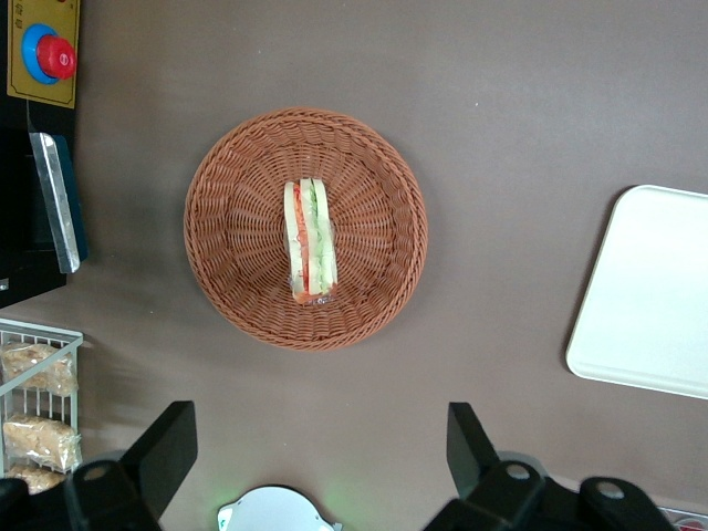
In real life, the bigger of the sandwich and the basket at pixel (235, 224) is the basket.
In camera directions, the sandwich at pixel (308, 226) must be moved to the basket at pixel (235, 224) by 10.2 cm to the left, 1.0 cm up and 7.1 cm forward.
